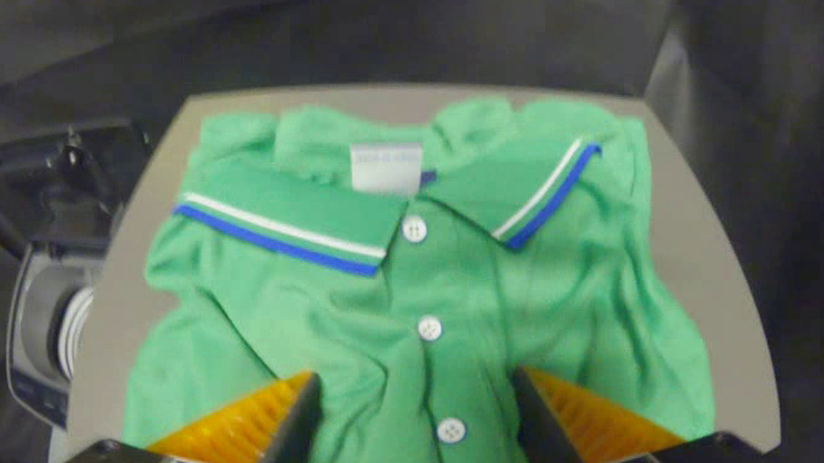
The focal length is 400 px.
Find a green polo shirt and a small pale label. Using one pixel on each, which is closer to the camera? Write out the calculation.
Green polo shirt: at (415, 313), depth: about 14.1 cm
Small pale label: at (388, 163), depth: about 16.4 cm
Comparison: 14.1 < 16.4
Answer: green polo shirt
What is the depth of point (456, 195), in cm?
16.4
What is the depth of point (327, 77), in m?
0.62
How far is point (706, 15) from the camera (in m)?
0.36
